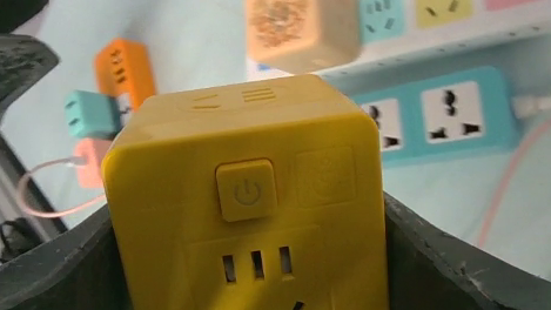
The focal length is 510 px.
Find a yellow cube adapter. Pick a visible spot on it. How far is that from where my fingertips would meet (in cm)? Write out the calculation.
Where the fingertips would meet: pixel (258, 201), depth ≈ 14.9 cm
Yellow cube adapter: pixel (243, 161), depth ≈ 10.2 cm
Ahead = object depth - fingertip depth = 10.2 - 14.9 = -4.7 cm
Right of the fingertips ≈ -0.3 cm
Down from the fingertips ≈ -1.3 cm
Distance = sqrt(ahead^2 + right^2 + down^2) = sqrt((-4.7)^2 + (-0.3)^2 + (-1.3)^2) = 4.9 cm
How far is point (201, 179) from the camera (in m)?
0.102
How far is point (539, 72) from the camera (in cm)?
30.4
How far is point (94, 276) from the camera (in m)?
0.096
